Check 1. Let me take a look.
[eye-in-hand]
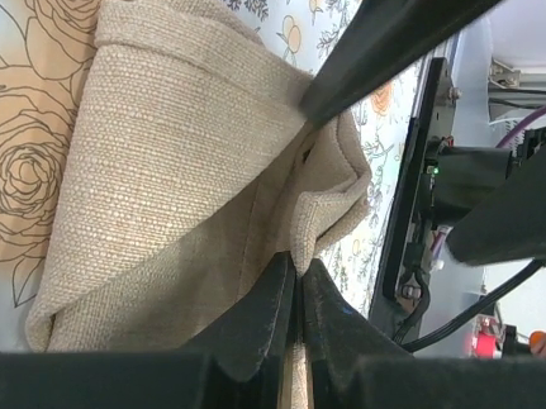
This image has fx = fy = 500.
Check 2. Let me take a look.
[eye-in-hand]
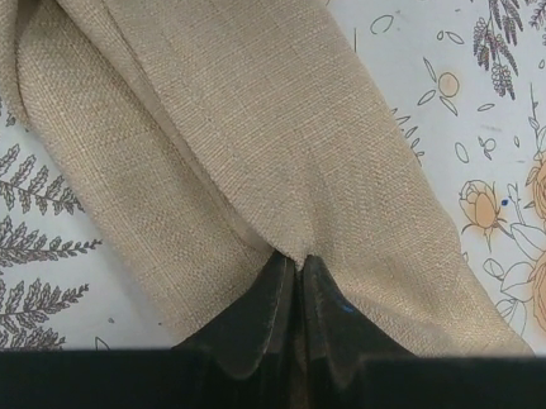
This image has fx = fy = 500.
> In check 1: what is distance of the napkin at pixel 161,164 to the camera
0.109 m
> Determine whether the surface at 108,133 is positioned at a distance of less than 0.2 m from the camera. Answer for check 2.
Yes
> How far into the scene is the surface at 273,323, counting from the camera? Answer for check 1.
0.091 m
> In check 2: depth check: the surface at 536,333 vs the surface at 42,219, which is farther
The surface at 536,333
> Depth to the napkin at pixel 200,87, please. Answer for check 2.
0.132 m
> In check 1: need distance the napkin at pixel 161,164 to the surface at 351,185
0.055 m
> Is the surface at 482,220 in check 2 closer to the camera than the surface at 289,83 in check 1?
No
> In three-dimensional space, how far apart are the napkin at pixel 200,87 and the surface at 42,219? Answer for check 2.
0.055 m
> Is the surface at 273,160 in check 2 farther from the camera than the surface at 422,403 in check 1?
Yes
